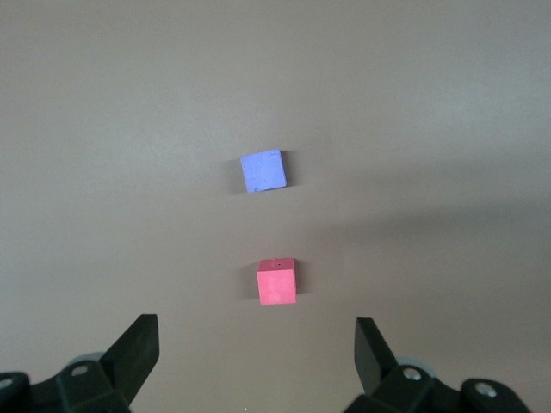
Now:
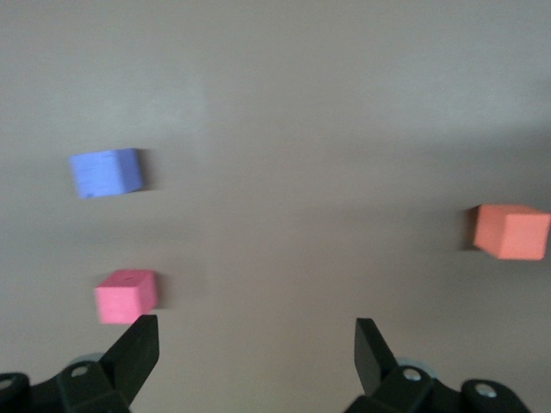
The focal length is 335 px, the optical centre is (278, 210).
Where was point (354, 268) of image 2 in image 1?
[475, 243]
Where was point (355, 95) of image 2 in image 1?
[471, 92]
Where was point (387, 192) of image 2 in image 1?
[502, 172]
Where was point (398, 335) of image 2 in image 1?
[519, 305]
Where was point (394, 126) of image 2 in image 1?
[506, 115]
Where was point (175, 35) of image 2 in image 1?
[317, 54]
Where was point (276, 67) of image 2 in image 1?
[403, 74]
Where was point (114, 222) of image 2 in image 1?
[261, 216]
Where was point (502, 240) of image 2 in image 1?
out of view
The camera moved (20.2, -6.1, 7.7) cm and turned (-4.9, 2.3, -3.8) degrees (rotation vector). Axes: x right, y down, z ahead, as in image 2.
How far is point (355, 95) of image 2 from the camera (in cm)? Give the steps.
In image 1: (471, 92)
Lens distortion: small
With the camera's turn undone = (471, 92) rotated by (4.9, -2.3, 3.8) degrees = (468, 75)
Disparity in x = 468 - 355 = 113 px
Pixels from centre = 468 - 278 = 190 px
Depth = (focal length · move right - pixels from centre · move ahead) / disparity = (335 · 20.2 - 190 · 7.7) / 113 = (6767 - 1463) / 113 = 5304 / 113 = 46.9 cm
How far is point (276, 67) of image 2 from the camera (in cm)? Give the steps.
In image 1: (403, 74)
Lens distortion: small
With the camera's turn undone = (403, 74) rotated by (4.9, -2.3, 3.8) degrees = (402, 50)
Disparity in x = 402 - 276 = 126 px
Pixels from centre = 402 - 278 = 124 px
Depth = (focal length · move right - pixels from centre · move ahead) / disparity = (335 · 20.2 - 124 · 7.7) / 126 = (6767 - 954.8) / 126 = 5812.2 / 126 = 46.1 cm
